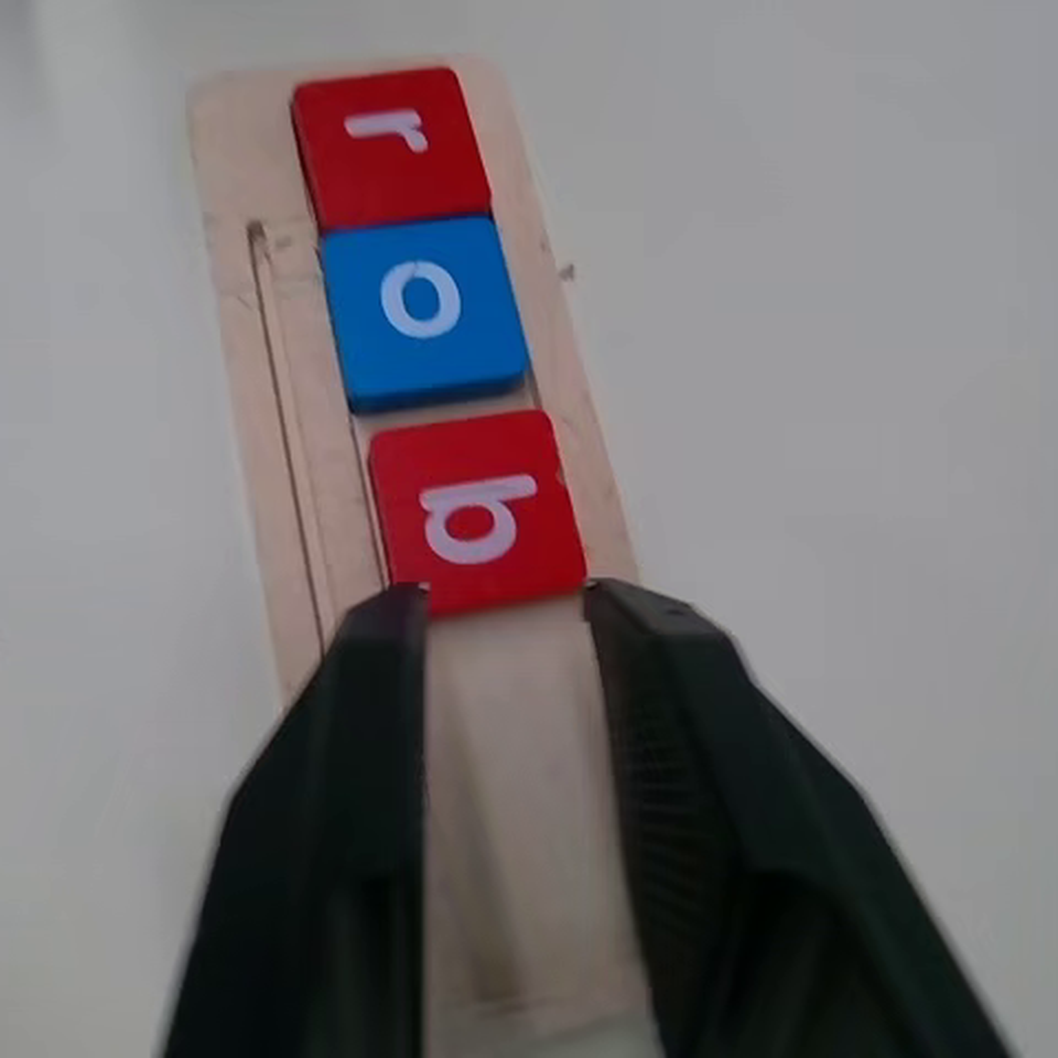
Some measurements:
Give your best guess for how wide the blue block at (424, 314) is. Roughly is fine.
Just about 3 cm.
